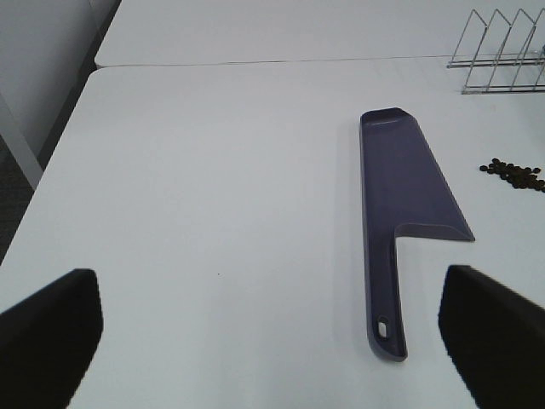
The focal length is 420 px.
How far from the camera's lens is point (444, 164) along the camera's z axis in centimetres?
52.5

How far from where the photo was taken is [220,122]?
1.894 ft

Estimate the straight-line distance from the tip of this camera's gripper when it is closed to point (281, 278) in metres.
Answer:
0.307

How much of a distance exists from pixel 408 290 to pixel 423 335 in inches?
1.75

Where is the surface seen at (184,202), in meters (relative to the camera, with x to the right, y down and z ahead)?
(-0.100, 0.019, 0.486)

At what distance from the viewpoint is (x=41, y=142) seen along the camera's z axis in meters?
0.600

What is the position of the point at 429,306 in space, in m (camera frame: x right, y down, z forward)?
(0.151, 0.114, 0.402)

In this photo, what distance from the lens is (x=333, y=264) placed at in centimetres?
43.2

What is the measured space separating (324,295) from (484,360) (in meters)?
0.315

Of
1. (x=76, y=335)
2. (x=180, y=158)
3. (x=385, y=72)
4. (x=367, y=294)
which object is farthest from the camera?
(x=385, y=72)

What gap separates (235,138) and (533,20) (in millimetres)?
601

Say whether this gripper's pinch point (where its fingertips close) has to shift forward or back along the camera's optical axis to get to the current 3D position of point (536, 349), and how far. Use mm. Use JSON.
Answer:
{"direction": "back", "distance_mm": 38}

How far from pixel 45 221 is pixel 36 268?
2.35 inches

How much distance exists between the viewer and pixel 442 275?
0.423m

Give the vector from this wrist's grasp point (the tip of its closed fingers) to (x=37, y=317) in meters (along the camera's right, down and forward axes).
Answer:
(-0.049, -0.004, -0.031)

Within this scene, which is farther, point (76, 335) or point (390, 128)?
point (390, 128)

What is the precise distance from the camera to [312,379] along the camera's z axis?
0.359 meters

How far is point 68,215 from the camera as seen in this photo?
474 millimetres

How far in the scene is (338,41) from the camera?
0.712 m

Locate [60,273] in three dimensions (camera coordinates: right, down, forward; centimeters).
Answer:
(-21.2, 8.8, 42.6)

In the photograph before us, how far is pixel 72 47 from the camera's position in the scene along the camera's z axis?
28.96 inches

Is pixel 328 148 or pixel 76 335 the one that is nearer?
pixel 76 335

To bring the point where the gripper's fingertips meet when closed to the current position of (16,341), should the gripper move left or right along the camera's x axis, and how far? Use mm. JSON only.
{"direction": "left", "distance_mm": 50}

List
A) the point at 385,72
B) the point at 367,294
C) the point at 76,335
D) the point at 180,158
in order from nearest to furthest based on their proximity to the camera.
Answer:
the point at 76,335 < the point at 367,294 < the point at 180,158 < the point at 385,72

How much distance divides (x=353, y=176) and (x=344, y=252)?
0.362ft

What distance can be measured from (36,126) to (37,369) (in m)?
0.586

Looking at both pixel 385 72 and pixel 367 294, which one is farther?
pixel 385 72
